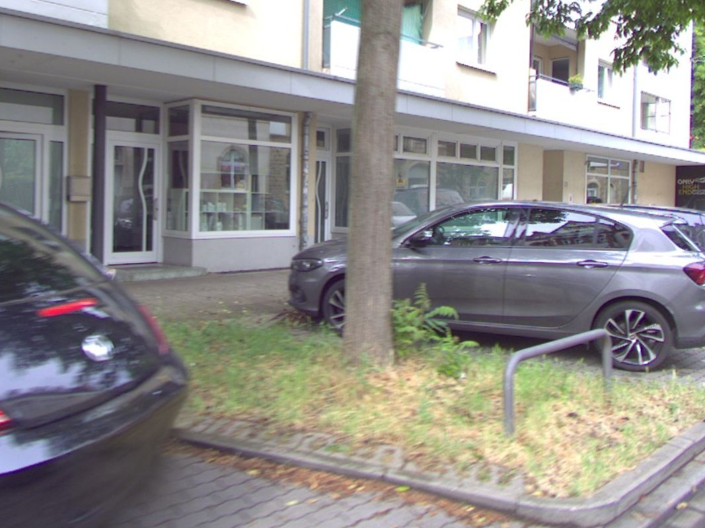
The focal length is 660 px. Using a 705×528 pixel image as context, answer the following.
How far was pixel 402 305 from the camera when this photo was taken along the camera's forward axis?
692cm

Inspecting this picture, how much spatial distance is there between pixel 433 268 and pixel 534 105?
13629mm

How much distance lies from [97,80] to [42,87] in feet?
3.51

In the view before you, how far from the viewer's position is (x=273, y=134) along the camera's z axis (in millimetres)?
12829

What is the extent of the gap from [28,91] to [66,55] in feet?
9.11

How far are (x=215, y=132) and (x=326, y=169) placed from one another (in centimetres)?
359

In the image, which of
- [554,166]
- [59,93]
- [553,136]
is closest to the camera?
[59,93]

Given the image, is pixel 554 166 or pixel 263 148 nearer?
pixel 263 148

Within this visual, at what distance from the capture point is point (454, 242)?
8.33 meters

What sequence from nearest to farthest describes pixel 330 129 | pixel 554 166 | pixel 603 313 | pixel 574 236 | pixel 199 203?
pixel 603 313 < pixel 574 236 < pixel 199 203 < pixel 330 129 < pixel 554 166

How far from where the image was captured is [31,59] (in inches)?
307

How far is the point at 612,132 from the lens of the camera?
775 inches

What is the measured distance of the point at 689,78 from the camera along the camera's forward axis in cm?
3865

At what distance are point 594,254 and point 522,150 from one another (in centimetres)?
1560

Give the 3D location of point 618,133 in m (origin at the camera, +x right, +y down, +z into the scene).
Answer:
(7.56, -3.67, 20.03)

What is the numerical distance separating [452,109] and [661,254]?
7.82m

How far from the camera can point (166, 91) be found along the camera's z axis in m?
10.3

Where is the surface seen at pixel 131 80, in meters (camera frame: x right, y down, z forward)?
(-3.30, -2.65, 9.33)

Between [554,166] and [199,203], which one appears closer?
[199,203]

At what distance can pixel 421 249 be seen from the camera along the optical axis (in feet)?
22.6

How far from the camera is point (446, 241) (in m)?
6.99

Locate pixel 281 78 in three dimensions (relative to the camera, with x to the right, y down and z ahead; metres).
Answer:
(-1.11, -2.81, 10.11)

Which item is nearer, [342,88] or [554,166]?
[342,88]
